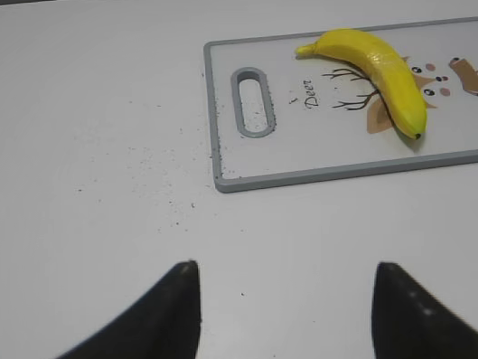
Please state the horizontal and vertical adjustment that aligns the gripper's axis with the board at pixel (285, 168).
Go 3 mm to the right and 66 mm down.
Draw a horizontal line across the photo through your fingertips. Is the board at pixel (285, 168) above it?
Yes.
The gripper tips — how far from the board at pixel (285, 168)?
It measures 303 mm.
